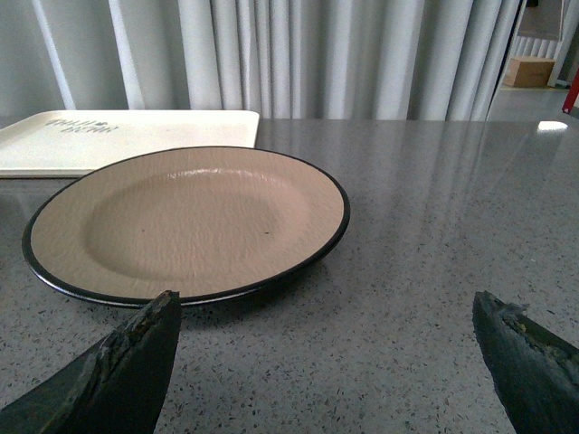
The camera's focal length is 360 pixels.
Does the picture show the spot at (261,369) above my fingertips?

no

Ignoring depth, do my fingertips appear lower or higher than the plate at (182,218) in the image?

lower

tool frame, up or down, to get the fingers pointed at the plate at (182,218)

down

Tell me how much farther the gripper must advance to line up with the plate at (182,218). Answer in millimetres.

181 millimetres

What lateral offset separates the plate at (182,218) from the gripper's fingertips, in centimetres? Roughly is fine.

left: 10 centimetres

